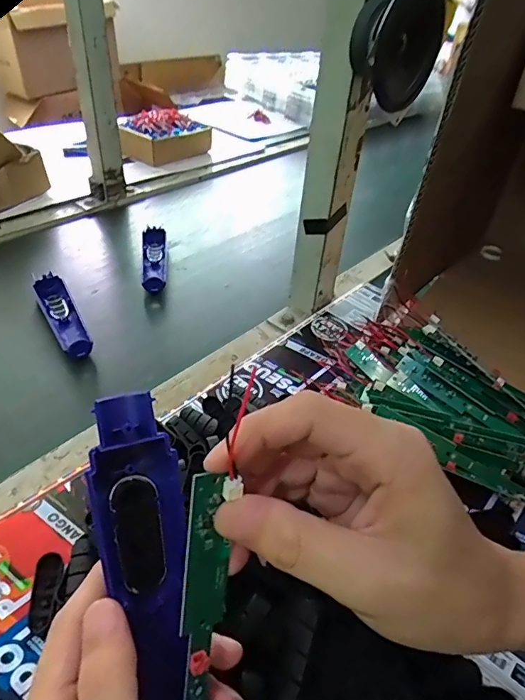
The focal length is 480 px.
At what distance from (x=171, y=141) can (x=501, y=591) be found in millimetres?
1016

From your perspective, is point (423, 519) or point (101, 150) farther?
point (101, 150)

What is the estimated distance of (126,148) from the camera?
98.4cm

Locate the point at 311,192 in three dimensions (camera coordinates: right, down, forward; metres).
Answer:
(0.053, -0.171, 0.510)

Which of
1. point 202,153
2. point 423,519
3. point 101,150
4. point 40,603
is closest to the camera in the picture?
point 423,519

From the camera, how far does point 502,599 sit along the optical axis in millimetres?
188

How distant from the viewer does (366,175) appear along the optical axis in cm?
93.9

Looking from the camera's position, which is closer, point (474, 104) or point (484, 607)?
point (484, 607)

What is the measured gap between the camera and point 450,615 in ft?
0.58

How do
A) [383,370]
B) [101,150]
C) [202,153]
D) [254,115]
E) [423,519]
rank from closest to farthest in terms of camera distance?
[423,519] < [383,370] < [101,150] < [202,153] < [254,115]

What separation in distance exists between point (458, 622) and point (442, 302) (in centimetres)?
55.3

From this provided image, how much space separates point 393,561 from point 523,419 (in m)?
0.31

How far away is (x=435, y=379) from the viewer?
436 mm

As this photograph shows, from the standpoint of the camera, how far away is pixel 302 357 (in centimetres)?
52.2

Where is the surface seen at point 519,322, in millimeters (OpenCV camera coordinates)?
(327, -35, 611)

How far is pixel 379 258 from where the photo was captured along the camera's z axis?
0.73 m

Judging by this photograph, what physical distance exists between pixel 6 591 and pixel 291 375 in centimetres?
29.8

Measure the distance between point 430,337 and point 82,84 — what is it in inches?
25.53

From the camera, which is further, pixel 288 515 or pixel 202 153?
pixel 202 153

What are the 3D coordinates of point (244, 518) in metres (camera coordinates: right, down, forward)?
(-0.007, 0.063, 0.181)

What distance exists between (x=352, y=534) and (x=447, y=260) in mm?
936

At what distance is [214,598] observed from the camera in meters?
0.20

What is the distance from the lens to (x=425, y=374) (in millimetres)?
439
